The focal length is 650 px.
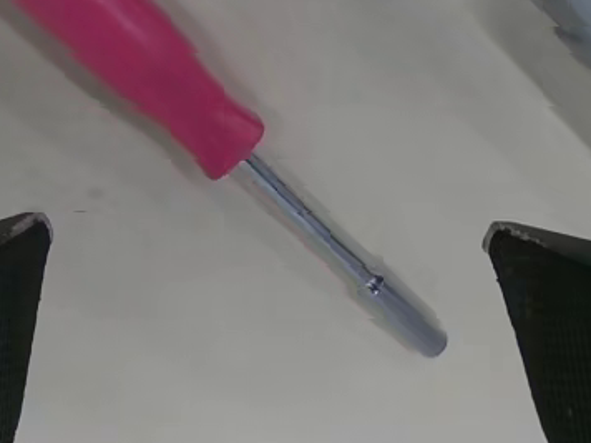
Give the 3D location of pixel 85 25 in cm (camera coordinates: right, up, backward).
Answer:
(-4.1, 3.8, -12.2)

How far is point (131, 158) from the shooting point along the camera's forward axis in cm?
14.1

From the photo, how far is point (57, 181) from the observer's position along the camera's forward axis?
0.455ft

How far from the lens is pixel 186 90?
13.3 cm

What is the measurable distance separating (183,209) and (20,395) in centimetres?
7.0

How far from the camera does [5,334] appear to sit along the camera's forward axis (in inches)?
3.07

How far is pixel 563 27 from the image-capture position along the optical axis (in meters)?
0.150

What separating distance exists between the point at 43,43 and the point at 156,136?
31mm

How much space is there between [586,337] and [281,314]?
0.315 ft

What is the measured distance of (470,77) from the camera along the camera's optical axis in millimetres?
152

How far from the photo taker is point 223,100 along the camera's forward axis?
137 millimetres

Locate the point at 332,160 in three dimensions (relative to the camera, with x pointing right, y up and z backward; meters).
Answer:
(0.008, 0.014, -0.154)

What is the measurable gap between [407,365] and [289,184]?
6.4cm

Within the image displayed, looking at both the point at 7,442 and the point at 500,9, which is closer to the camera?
the point at 7,442

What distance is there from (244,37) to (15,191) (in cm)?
6.0

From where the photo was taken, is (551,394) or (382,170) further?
(382,170)

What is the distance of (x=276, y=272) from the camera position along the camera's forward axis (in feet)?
0.535

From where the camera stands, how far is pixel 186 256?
0.155 meters

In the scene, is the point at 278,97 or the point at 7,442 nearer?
the point at 7,442

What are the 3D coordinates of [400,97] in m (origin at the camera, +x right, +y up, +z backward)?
(0.024, 0.028, -0.151)

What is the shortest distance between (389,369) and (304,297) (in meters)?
0.034
